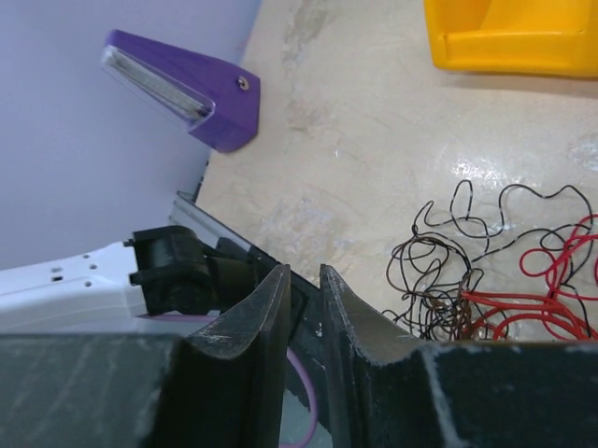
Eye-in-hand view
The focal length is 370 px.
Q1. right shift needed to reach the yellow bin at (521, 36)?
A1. Yes.

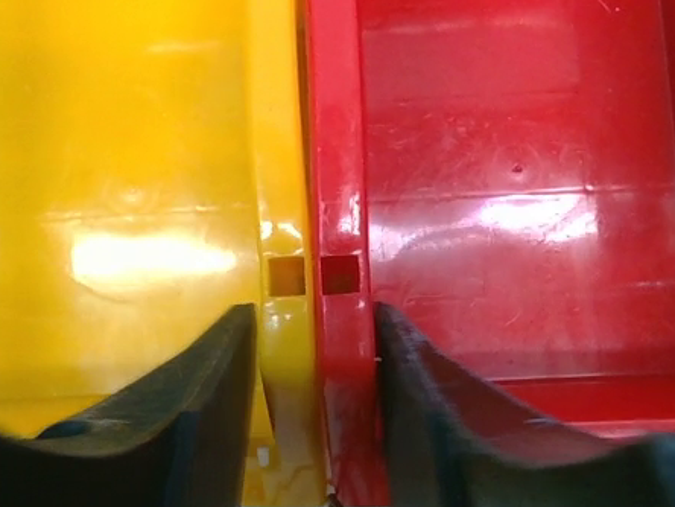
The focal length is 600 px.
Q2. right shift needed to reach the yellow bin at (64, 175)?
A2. No.

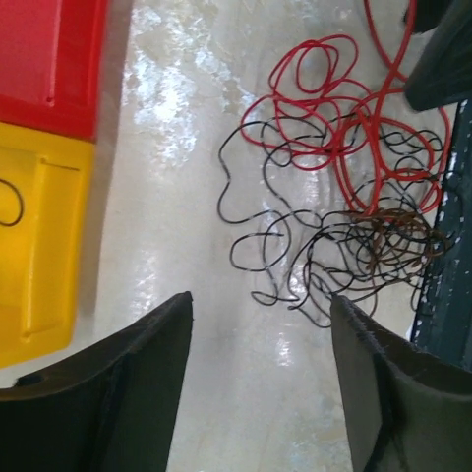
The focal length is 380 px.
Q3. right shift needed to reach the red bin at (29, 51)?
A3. No.

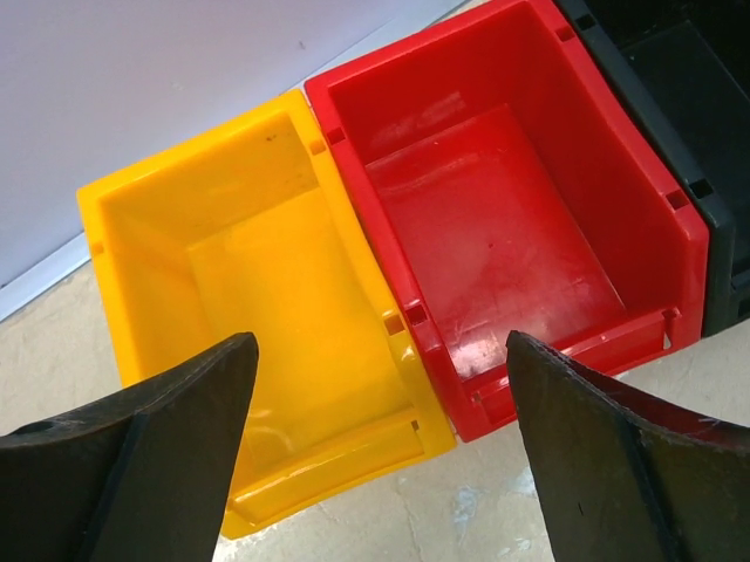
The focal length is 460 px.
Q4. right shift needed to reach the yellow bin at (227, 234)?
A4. No.

